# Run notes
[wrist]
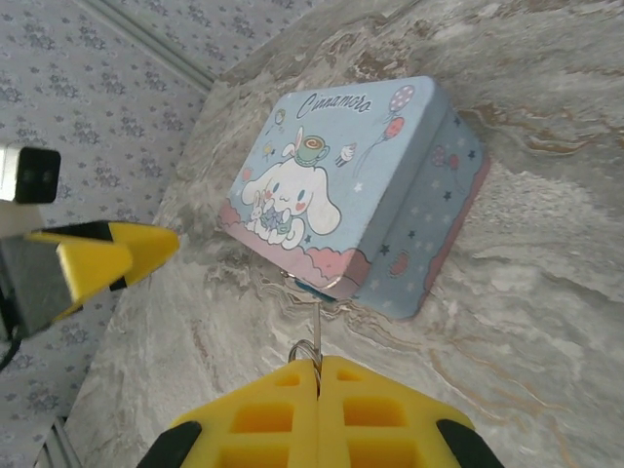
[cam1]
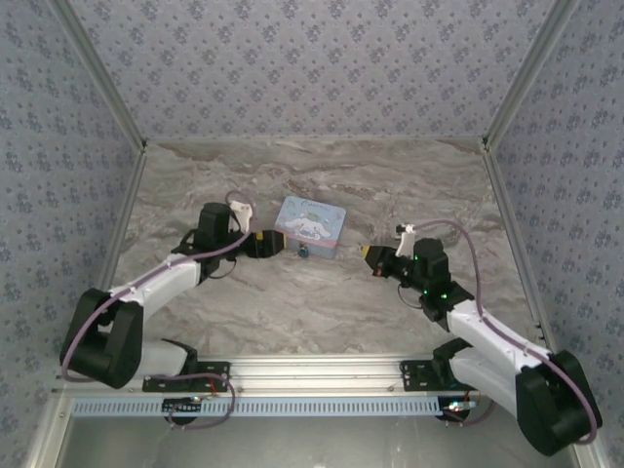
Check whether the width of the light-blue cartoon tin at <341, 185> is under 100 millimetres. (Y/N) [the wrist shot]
N.
